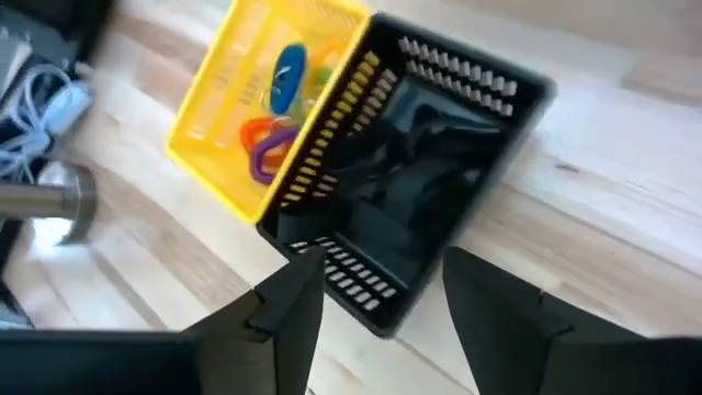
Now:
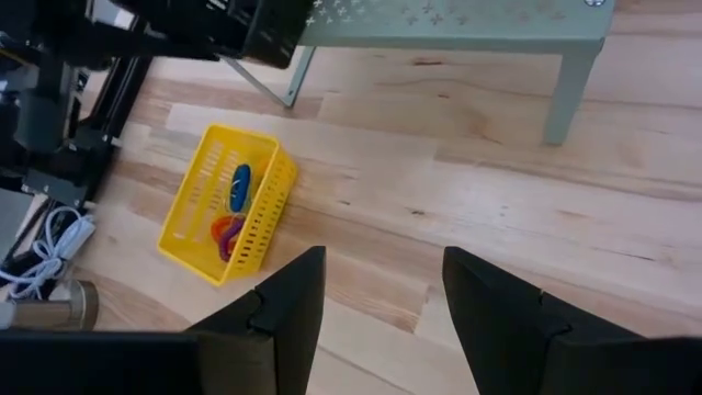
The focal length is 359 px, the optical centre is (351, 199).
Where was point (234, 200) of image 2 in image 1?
[277, 96]
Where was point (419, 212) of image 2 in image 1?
[570, 168]
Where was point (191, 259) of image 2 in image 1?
[213, 173]
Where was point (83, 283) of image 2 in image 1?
[79, 169]
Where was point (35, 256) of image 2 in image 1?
[15, 126]
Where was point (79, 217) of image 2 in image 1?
[69, 84]
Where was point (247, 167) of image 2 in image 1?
[301, 49]
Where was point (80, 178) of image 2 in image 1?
[69, 28]
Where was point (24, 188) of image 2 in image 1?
[4, 31]
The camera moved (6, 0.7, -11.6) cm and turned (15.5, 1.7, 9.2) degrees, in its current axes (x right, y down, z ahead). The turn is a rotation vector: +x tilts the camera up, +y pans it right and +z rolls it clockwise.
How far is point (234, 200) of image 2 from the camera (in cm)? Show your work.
Match in image 1: (277, 96)
Lens distortion: small
With the camera's turn undone = (277, 96) rotated by (-15.5, -1.7, -9.2) degrees = (261, 209)
Shift in x = 261 − 234 = 27 px
Pixels from centre = 261 − 351 = -90 px
Depth = (focal length × move right − pixels from centre × move ahead) / shift = (359 × 6 − (-90) × (-11.6)) / 27 = (2154 − 1044) / 27 = 1110 / 27 = 41.1 cm
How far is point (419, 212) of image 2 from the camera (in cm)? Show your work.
Match in image 1: (570, 168)
Lens distortion: small
With the camera's turn undone = (570, 168) rotated by (-15.5, -1.7, -9.2) degrees = (556, 232)
Shift in x = 556 − 419 = 137 px
Pixels from centre = 556 − 351 = 205 px
Depth = (focal length × move right − pixels from centre × move ahead) / shift = (359 × 6 − 205 × (-11.6)) / 137 = (2154 − (-2378)) / 137 = 4532 / 137 = 33.1 cm
